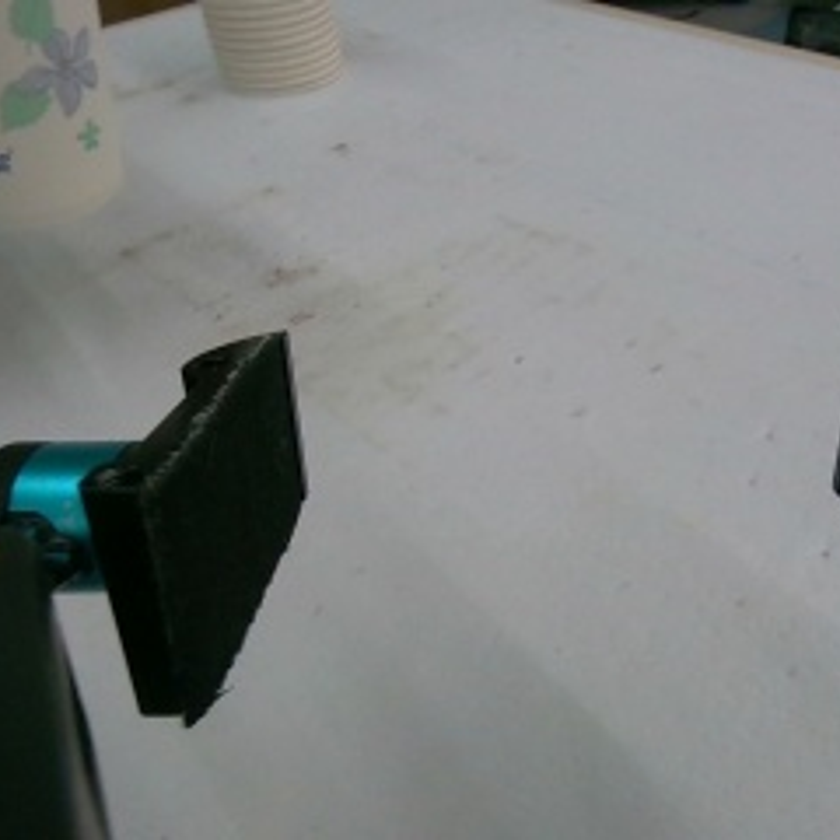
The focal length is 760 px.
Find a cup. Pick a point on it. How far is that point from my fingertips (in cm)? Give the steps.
Where the fingertips would meet: at (570, 463), depth ≈ 11.2 cm
Cup: at (278, 40), depth ≈ 41.7 cm
Ahead = object depth − fingertip depth = 41.7 − 11.2 = 30.5 cm
Right of the fingertips ≈ -13.6 cm
Down from the fingertips ≈ -21.5 cm
Total distance = √(ahead² + right² + down²) = √(30.5² + (-13.6)² + (-21.5)²) = 39.7 cm
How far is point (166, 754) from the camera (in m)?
0.161
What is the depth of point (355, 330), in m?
0.267
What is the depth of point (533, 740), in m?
0.159
